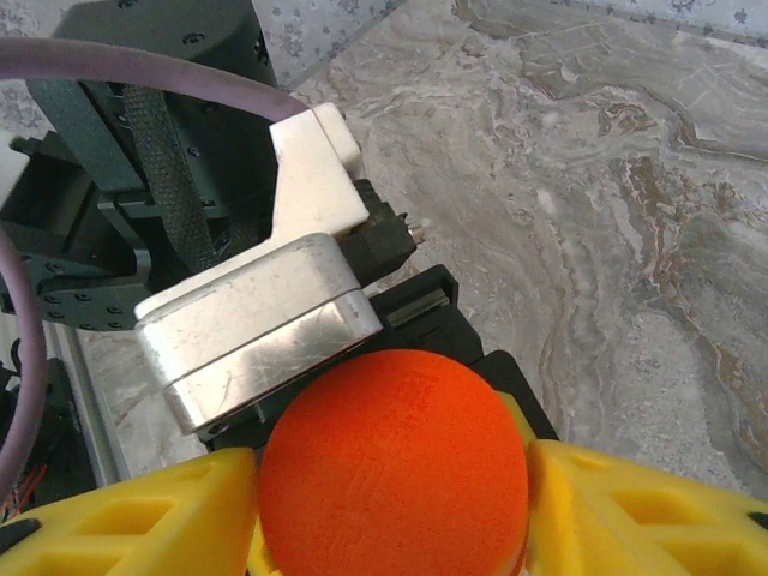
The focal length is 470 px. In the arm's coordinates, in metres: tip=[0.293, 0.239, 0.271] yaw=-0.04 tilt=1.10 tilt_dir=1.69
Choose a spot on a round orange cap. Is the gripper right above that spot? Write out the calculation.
Round orange cap: at (395, 461)
Where the gripper would land: (390, 465)
Error right in the picture ≈ 0.004 m
Error up in the picture ≈ -0.002 m
Picture right, in the arm's axes = (cos(yaw), sin(yaw)) = (cos(-0.04), sin(-0.04)) = (0.999, -0.040)
Picture up, in the arm's axes = (-sin(yaw), cos(yaw)) = (0.040, 0.999)
Move = error right × picture right + error up × picture up = 0.004 × (0.999, -0.040) + (-0.002) × (0.040, 0.999) = (0.004, -0.002) m
Target = tip + move = (0.293, 0.239) + (0.004, -0.002) = (0.297, 0.237) m
Distance to move = √(0.004² + (-0.002)²) = 0.004 m
Lined up (within 0.02 m)? 0.004 < 0.02, so yes
